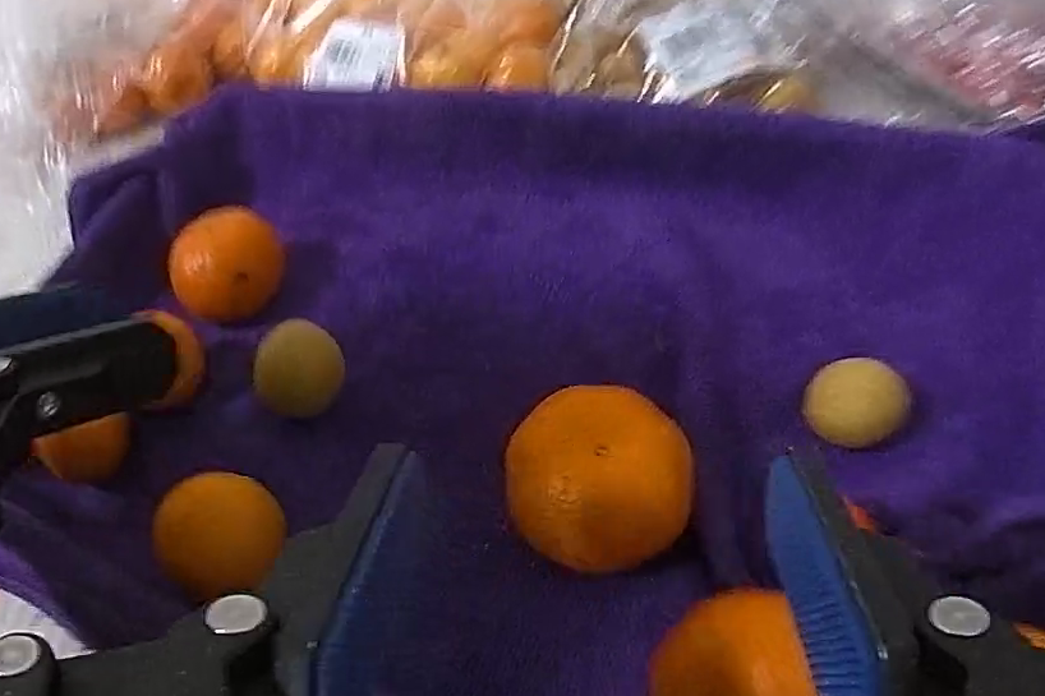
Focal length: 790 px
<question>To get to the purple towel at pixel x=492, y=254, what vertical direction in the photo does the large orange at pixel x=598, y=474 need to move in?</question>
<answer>up</answer>
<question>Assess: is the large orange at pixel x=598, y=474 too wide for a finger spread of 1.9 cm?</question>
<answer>yes</answer>
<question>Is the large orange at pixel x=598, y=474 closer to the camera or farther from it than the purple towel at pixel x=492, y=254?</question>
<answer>closer</answer>
